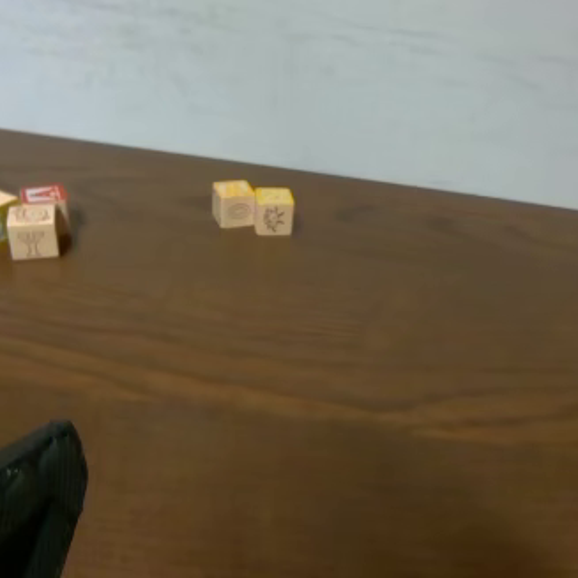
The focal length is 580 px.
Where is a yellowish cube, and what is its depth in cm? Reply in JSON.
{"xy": [273, 197], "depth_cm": 47.1}
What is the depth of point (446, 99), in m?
0.56
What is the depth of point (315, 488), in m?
0.28
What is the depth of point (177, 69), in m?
0.56
